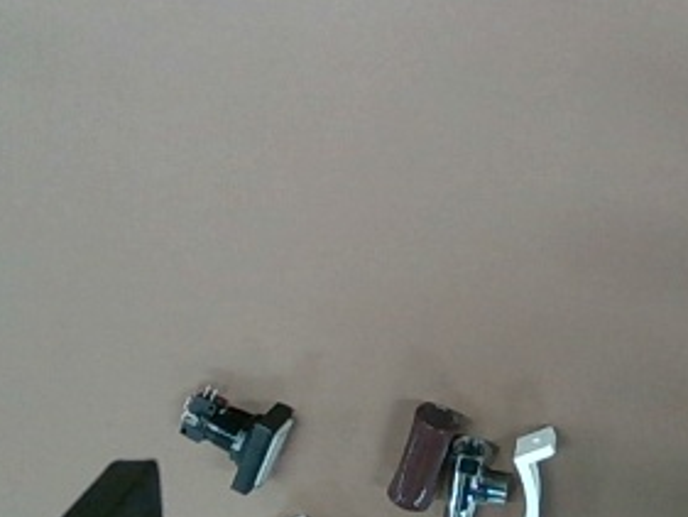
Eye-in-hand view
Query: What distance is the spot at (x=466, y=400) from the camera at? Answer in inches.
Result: 23.9 in
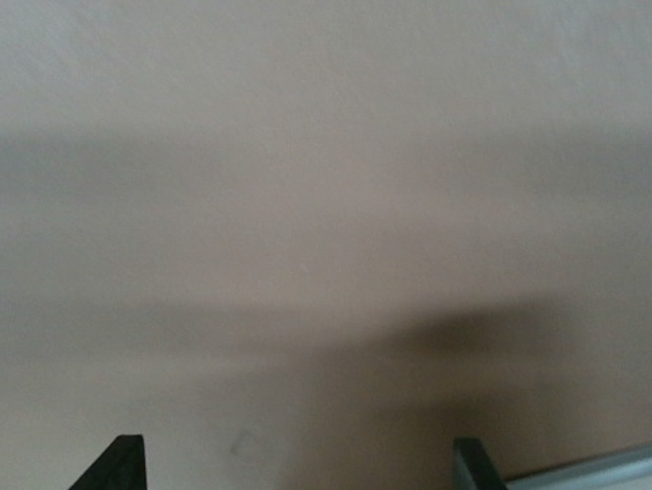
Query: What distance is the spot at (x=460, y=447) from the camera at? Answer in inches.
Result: 5.4 in
